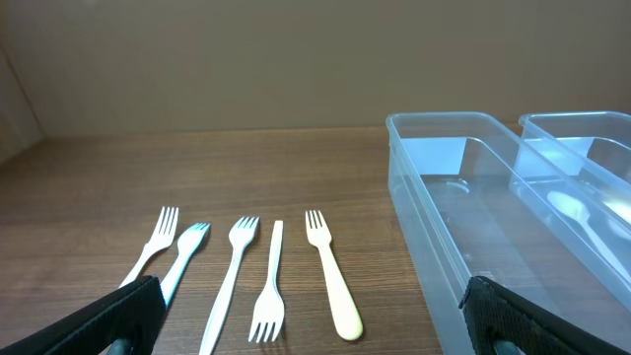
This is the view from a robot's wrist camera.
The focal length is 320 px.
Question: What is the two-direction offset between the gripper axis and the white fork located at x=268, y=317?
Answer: Left by 4.1 centimeters, down by 15.6 centimeters.

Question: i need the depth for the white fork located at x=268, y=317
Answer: 27.5 centimeters.

